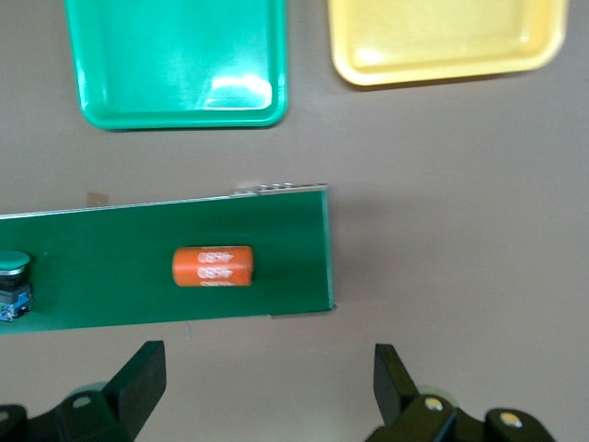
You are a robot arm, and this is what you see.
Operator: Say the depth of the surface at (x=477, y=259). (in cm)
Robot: 49.3 cm
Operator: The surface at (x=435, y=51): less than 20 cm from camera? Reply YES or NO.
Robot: NO
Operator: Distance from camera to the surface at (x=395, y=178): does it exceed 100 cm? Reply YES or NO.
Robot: NO
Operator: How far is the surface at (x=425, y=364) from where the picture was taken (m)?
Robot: 0.529 m
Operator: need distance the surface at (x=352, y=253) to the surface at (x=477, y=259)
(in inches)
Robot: 6.8 in
